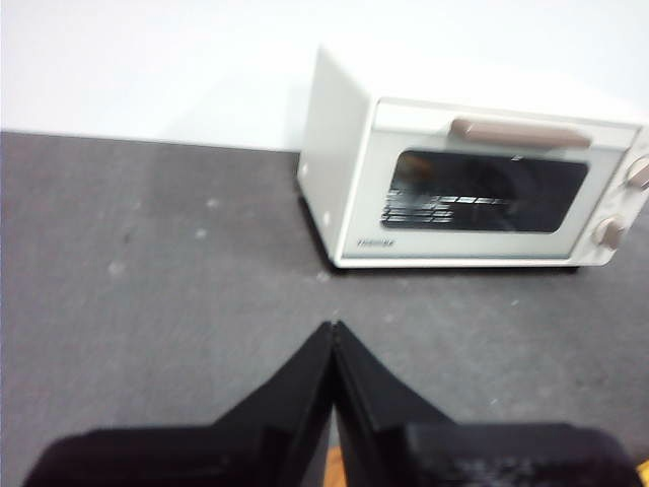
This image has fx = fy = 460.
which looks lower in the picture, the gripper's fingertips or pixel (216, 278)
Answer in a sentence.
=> The gripper's fingertips are lower in the picture.
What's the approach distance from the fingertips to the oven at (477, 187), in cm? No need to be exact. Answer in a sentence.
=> Along where the gripper points, the separation between its tips and the oven at (477, 187) is 35 cm.
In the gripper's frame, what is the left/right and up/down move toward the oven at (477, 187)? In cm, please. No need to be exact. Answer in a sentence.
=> The in-plane displacement from the gripper axis to the oven at (477, 187) amounts to 14 cm right and 4 cm down.
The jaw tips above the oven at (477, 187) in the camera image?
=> No.
